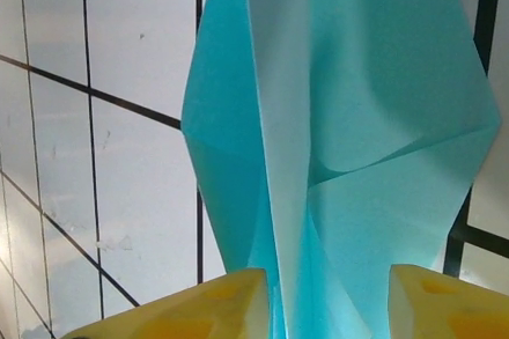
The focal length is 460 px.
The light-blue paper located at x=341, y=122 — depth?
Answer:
Roughly 4.3 inches.
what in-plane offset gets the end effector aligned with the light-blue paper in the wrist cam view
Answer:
Right 0.1 inches, up 0.9 inches.
